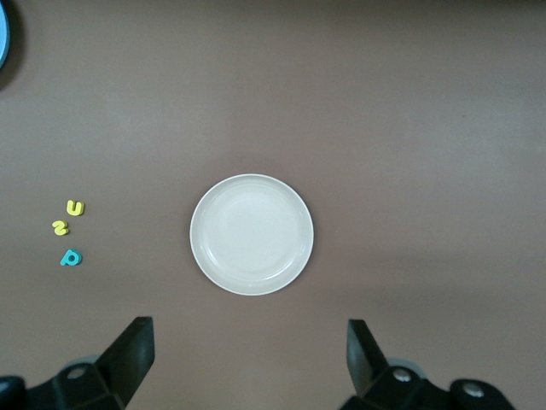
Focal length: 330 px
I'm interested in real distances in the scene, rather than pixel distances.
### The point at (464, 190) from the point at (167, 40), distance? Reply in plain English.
About 54.4 cm apart.

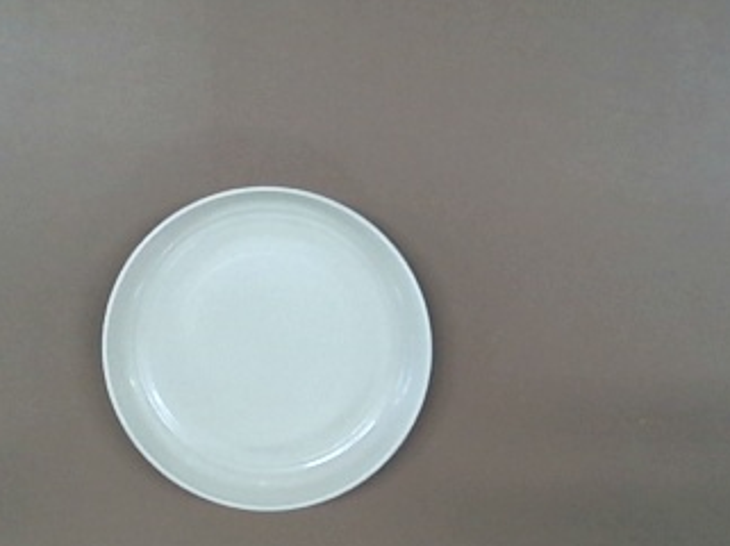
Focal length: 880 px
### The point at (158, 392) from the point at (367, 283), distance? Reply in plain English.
About 14.8 cm apart.

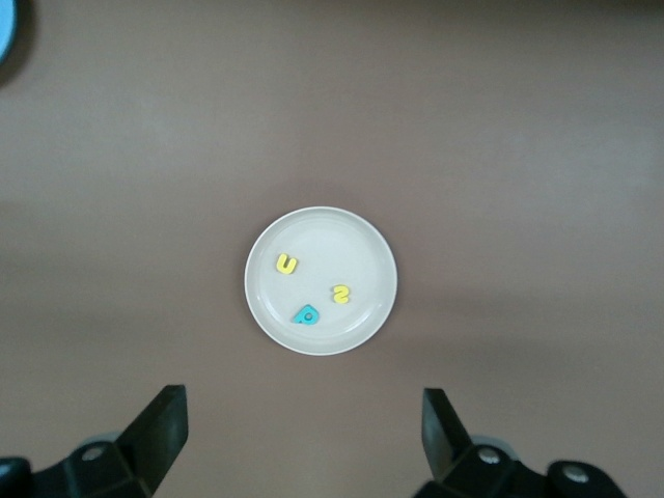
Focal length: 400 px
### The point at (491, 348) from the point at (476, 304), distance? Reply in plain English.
About 6.8 cm apart.

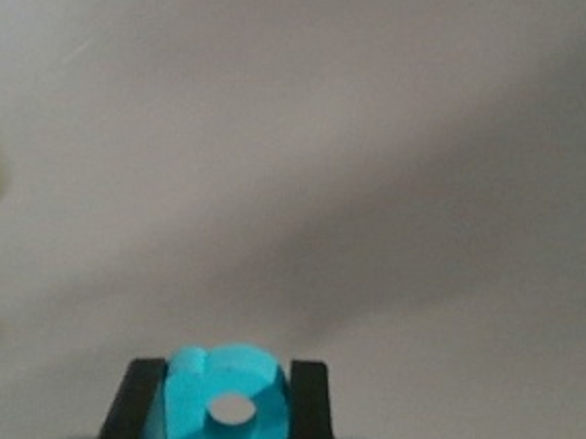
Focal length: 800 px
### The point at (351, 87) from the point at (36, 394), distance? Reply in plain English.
About 11.7 cm apart.

